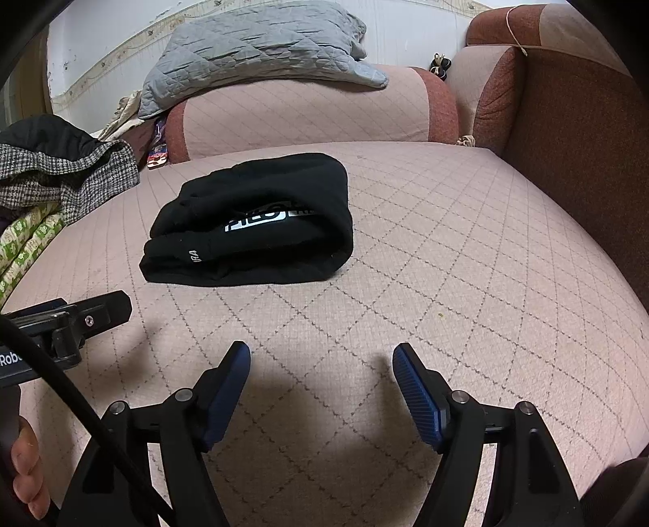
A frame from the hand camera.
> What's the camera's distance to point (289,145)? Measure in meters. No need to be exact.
0.50 meters
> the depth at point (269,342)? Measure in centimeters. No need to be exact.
15 centimeters
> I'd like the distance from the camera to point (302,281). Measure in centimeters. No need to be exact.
19 centimeters
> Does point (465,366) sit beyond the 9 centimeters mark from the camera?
yes
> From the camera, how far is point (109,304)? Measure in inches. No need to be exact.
4 inches
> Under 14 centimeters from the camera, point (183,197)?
no
